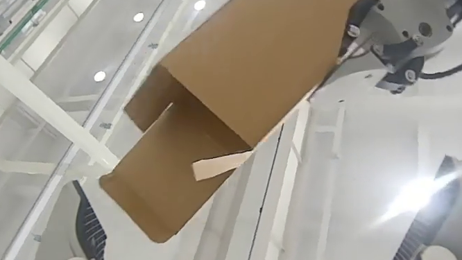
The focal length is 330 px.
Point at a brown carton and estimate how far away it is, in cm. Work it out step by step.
Location: (243, 69)
Opposite edges: (180, 42), (271, 129)
Apparent span = sqrt((271 - 180)**2 + (129 - 42)**2) = 126 px
Physical span ~ 7.8 cm
Depth = focal length * physical span / apparent span = 330 * 7.8 / 126 = 20.4 cm
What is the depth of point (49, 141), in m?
4.847
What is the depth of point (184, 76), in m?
0.199
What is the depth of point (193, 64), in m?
0.201
